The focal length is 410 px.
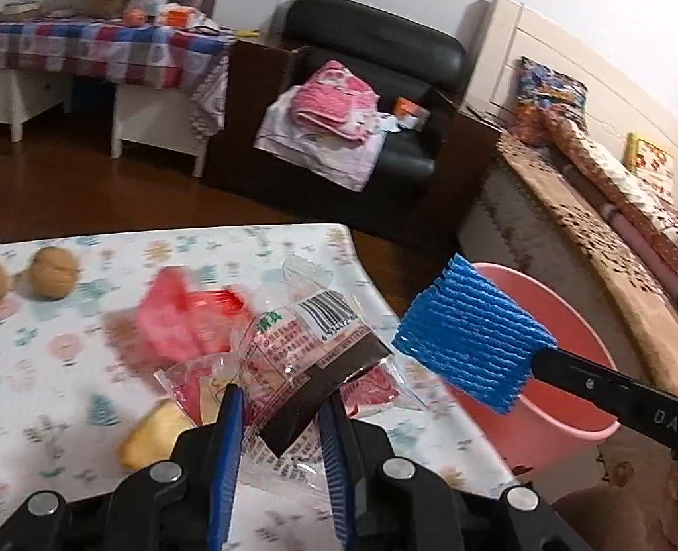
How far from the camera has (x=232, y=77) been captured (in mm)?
1141

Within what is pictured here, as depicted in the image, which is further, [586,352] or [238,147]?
[238,147]

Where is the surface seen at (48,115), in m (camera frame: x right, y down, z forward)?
(-1.384, -0.816, 1.515)

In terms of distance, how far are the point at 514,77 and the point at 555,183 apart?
31.32 inches

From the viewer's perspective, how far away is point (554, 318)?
43.3 centimetres

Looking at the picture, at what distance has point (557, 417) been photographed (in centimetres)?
40.7

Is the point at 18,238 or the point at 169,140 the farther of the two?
the point at 169,140

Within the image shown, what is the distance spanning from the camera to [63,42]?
1.024 metres

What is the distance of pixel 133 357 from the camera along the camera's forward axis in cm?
23.3

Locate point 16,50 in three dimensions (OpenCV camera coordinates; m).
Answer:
(-1.169, -0.889, 1.000)

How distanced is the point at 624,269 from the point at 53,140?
2000 millimetres

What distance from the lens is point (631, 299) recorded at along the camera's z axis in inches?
25.15

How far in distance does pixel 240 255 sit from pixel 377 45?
59.66 inches

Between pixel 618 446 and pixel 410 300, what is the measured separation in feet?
2.554

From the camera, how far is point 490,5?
149.5 centimetres

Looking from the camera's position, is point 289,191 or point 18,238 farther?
point 289,191

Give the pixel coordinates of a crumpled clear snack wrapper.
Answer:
[306,348]

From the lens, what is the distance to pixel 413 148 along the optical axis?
1306 mm
